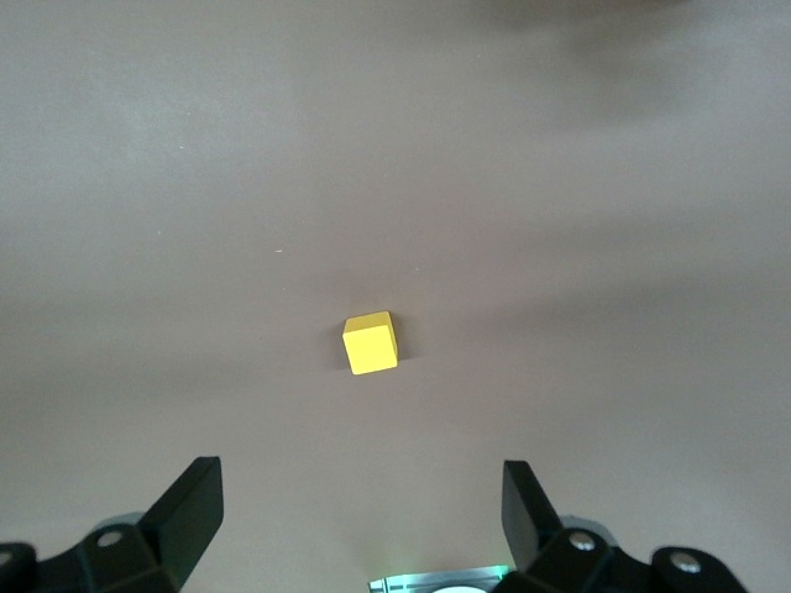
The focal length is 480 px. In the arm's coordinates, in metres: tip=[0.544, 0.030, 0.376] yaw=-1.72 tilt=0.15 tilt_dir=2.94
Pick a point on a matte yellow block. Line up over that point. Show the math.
Matte yellow block: at (368, 336)
Spot straight below the gripper: (387, 262)
Gap right in the image ≈ -0.020 m
Gap up in the image ≈ -0.069 m
Image right, in the arm's axes = (cos(yaw), sin(yaw)) = (cos(-1.72), sin(-1.72)) = (-0.149, -0.989)
Image up, in the arm's axes = (-sin(yaw), cos(yaw)) = (0.989, -0.149)
Move = gap right × image right + gap up × image up = -0.020 × (-0.149, -0.989) + (-0.069) × (0.989, -0.149) = (-0.065, 0.030) m
Target = tip + move = (0.544, 0.030) + (-0.065, 0.030) = (0.479, 0.060) m
Distance to move = √((-0.065)² + 0.030²) = 0.072 m
Lined up to begin with (within 0.02 m)? 0.072 ≥ 0.02, so no
